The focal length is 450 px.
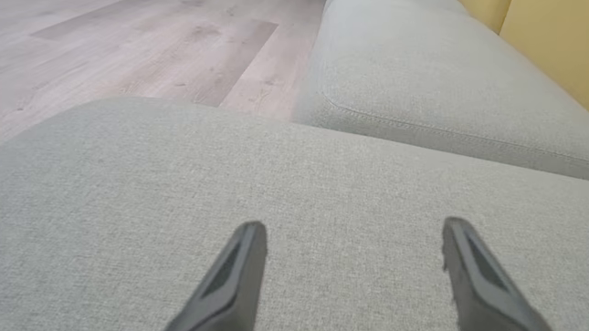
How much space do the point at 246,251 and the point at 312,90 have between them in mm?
651

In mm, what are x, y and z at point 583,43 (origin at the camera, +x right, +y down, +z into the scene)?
(666, -286, 965)

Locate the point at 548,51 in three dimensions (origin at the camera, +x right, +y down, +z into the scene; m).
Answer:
(0.675, -0.308, 1.128)

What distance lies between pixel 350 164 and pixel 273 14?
235.7 cm

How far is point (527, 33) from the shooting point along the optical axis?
1302mm

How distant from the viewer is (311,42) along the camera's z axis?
221.7 centimetres

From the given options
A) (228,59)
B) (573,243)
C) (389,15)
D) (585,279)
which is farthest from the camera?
(228,59)

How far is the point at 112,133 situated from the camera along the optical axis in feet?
1.351

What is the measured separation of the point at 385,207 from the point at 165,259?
0.165 metres

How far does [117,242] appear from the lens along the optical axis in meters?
0.282

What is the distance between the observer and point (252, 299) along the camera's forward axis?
0.089 m

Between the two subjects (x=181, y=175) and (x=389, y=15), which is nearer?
(x=181, y=175)

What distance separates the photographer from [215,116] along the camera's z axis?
48.1 centimetres

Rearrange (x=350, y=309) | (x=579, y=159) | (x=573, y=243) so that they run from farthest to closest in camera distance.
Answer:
(x=579, y=159) > (x=573, y=243) > (x=350, y=309)

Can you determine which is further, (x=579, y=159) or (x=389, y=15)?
(x=389, y=15)

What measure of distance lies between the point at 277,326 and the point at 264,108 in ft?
4.002

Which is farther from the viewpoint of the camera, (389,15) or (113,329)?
(389,15)

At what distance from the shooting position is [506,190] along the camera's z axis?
40.0 cm

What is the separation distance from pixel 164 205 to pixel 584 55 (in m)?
1.021

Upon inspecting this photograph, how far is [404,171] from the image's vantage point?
403 millimetres

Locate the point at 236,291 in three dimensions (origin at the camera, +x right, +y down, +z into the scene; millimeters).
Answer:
(-11, 23, 82)

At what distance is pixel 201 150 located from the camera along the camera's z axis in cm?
39.5

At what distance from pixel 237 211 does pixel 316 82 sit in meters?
0.467
